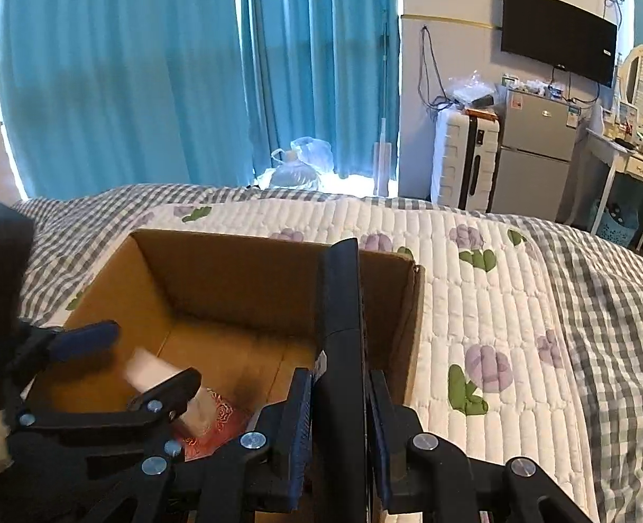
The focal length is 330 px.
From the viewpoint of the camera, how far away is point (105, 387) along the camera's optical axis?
0.668 feet

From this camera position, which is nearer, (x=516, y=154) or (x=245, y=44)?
(x=516, y=154)

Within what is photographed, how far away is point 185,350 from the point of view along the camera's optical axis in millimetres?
275

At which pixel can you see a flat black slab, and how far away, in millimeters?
(341, 362), 108 millimeters

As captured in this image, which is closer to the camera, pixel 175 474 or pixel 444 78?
pixel 175 474

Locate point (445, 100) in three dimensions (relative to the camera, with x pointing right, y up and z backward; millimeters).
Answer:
(692, 944, -1620)

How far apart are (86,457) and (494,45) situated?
2.074 meters

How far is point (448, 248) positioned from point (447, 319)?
0.094 meters

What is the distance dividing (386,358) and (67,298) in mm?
368

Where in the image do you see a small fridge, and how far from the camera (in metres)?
(534, 155), 1.304 metres

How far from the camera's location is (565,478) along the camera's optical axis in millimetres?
146

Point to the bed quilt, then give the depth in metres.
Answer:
(508, 309), 0.278 metres

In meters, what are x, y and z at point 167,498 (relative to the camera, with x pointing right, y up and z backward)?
(-0.036, -0.051, -0.053)

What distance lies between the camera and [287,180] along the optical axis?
148.4 centimetres

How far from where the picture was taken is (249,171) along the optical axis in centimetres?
210.5

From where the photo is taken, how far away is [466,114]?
51.74 inches

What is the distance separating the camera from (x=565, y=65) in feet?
3.892

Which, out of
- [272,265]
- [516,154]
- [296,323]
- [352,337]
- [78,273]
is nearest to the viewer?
[352,337]

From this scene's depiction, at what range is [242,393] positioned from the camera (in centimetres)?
24.4

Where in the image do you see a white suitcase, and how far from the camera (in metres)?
(463, 161), 1.418 metres

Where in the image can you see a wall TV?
(558, 34)
